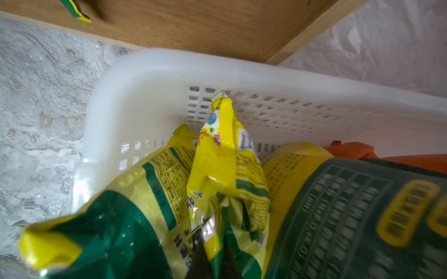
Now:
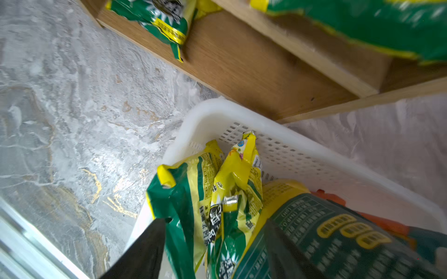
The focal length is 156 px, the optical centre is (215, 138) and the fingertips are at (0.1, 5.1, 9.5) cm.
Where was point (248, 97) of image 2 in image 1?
[212, 49]
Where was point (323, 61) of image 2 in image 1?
out of view
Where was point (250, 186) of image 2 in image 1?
[243, 188]
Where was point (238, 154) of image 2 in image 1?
[212, 137]
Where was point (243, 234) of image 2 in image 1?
[252, 259]
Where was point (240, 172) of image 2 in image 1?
[220, 172]
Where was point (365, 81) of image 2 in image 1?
out of view
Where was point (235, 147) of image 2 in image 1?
[205, 129]
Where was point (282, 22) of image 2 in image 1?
out of view
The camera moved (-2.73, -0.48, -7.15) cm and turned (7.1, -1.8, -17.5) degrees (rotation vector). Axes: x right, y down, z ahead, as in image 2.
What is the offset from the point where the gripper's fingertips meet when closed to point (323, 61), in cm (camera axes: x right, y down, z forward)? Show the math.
In image 1: out of view, so can't triangulate
Depth by eye ≈ 10.8 cm
Right of the camera ≈ 7.5 cm
Down from the camera ≈ -5.0 cm
From the fingertips = (right, down, depth) − fingertips = (7.5, -5.0, 10.8) − (0.1, 5.1, 9.5) = (7.4, -10.1, 1.3) cm
If I closed now, would that point be between the fingertips? no
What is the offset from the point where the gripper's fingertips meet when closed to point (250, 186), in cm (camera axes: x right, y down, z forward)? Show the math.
In image 1: (243, 188)
Lens distortion: small
Corrected for the turn = (243, 188) rotated by (-7.1, 1.8, 17.5) degrees = (229, 218)
Disparity in y = 218 − 186 = 32 px
Pixels from centre = 218 − 138 = 80 px
Depth = (focal length × move down − pixels from centre × move ahead) / disparity = (156 × (-0.48) − 80 × (-7.15)) / 32 = (-74.88 − (-572)) / 32 = 497.12 / 32 = 15.5 cm
Right of the camera ≈ 3.5 cm
Down from the camera ≈ 4.5 cm
From the fingertips = (right, down, depth) − fingertips = (3.5, 4.5, 15.5) − (0.1, 5.1, 9.5) = (3.4, -0.6, 6.0) cm
If I closed now, would that point be between the fingertips? no
